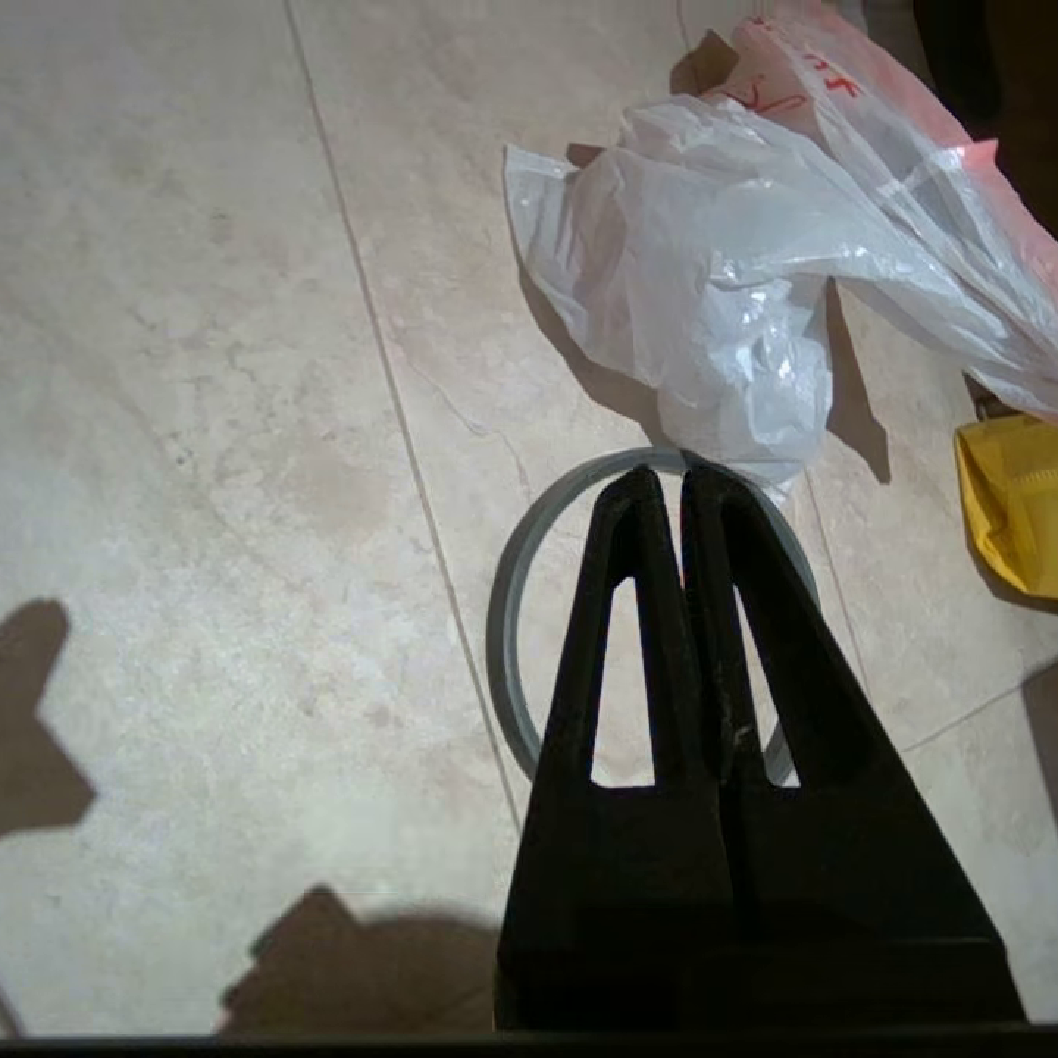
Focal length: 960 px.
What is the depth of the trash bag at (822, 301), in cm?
55.4
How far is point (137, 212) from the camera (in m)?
0.491
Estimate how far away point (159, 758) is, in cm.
46.5
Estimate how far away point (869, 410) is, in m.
0.751
